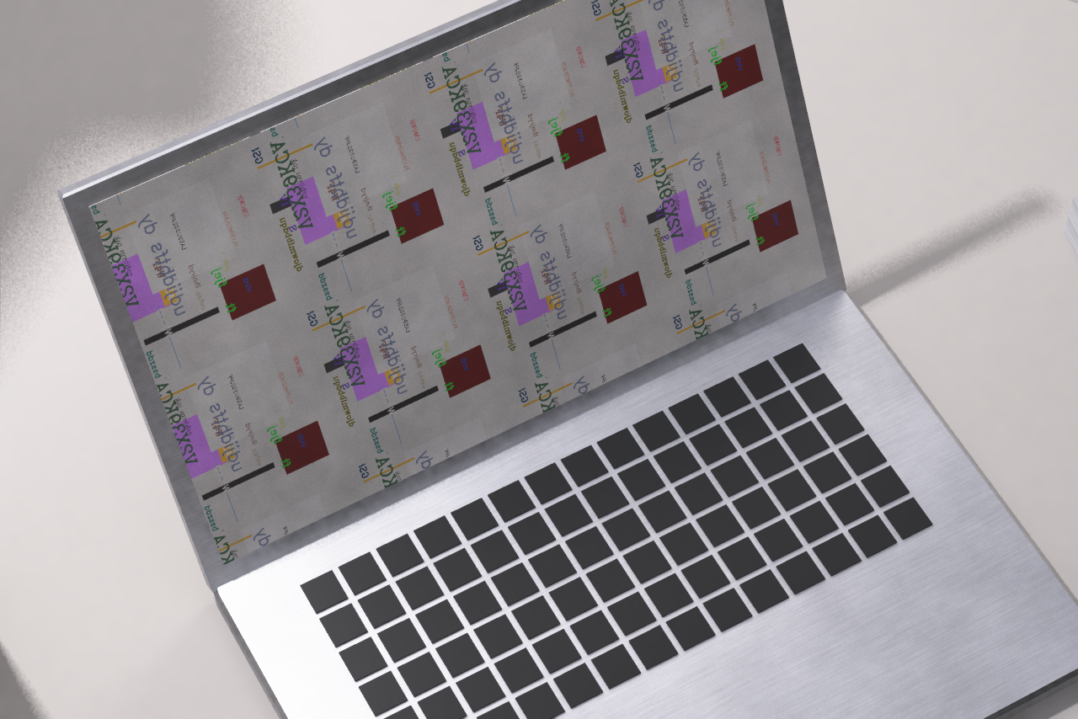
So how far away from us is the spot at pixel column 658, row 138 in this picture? 4.2 feet
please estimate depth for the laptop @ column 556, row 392 4.3 feet
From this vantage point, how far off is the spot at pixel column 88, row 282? 4.5 feet
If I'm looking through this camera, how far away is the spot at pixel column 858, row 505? 4.2 feet
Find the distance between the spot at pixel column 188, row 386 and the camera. 4.0 feet
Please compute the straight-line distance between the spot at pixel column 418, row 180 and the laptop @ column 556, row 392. 0.4 feet
